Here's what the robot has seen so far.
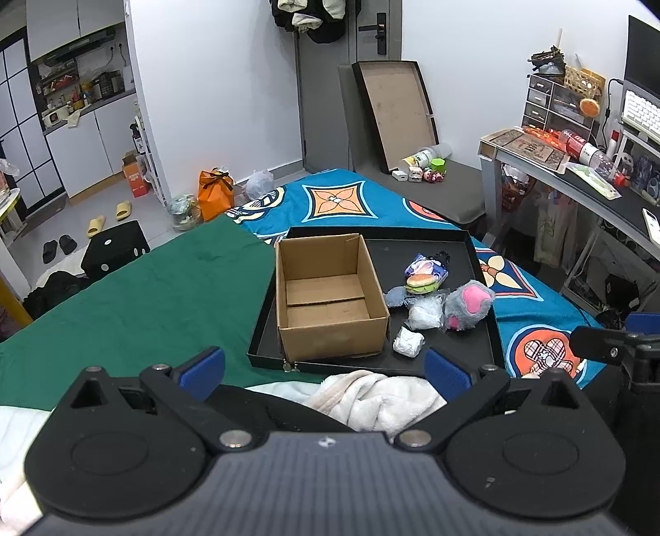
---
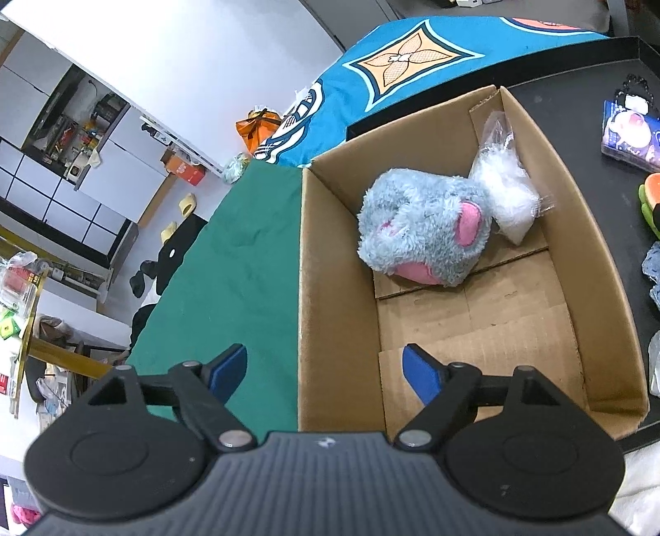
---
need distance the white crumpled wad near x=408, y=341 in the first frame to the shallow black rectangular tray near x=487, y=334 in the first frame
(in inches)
6.6 in
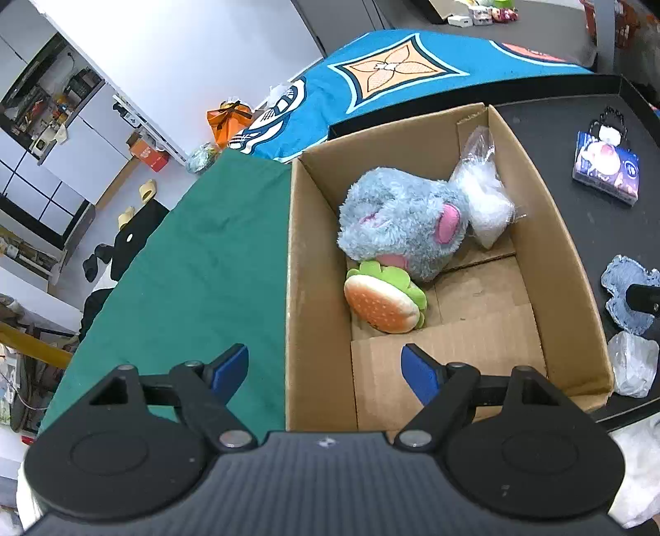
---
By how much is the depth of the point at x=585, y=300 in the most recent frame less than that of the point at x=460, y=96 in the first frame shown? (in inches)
33.7 in
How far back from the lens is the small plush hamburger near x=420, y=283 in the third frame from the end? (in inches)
20.7 in
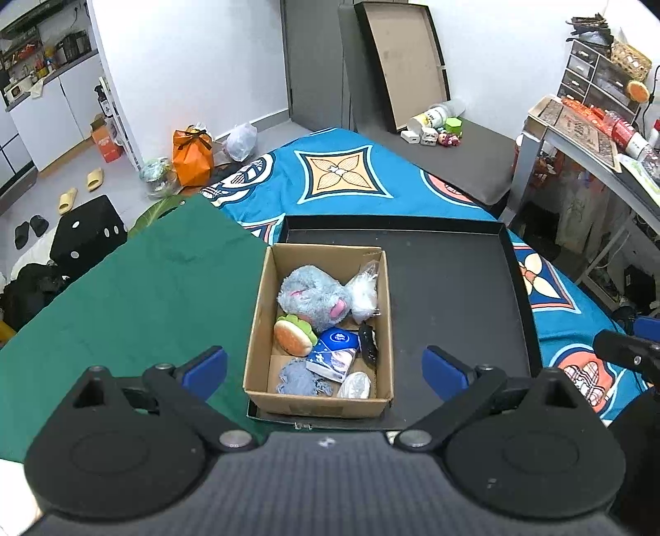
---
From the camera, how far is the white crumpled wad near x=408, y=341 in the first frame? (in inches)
18.6 in
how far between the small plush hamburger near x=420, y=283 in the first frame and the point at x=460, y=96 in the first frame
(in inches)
35.7 in
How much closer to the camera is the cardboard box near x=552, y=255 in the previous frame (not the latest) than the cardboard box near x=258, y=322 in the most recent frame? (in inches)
8.1 in
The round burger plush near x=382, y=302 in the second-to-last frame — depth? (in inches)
8.0 in
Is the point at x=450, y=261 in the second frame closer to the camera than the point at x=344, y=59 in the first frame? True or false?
true
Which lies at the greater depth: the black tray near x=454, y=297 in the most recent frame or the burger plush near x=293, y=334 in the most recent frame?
the black tray
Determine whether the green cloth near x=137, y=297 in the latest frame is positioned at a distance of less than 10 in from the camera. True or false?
false
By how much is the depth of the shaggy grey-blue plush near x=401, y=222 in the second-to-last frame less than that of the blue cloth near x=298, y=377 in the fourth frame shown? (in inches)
7.4 in
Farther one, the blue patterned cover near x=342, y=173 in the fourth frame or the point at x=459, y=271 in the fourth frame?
the blue patterned cover near x=342, y=173 in the fourth frame
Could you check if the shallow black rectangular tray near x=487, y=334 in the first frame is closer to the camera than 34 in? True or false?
true
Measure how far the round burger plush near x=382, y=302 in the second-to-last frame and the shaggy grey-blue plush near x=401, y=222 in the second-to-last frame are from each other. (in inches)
2.2 in
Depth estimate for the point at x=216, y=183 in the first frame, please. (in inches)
59.8 in
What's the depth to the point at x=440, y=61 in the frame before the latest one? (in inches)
14.6 in
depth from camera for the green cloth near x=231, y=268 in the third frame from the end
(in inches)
16.9 in
